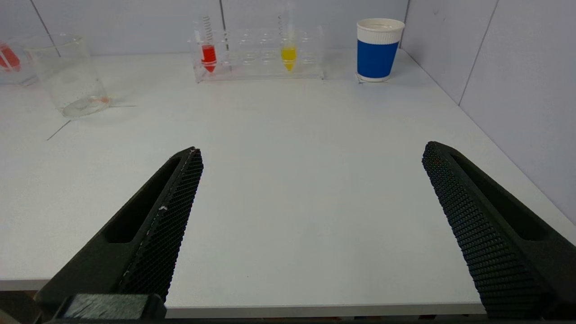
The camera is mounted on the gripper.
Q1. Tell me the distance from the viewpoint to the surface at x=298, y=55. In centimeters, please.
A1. 54.0cm

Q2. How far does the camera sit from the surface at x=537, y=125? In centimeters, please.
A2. 30.2cm

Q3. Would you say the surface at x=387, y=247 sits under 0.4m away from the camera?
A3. yep

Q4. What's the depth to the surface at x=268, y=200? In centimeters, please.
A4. 29.9cm

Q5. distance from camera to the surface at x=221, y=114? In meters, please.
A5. 0.441m

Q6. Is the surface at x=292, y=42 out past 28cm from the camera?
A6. yep

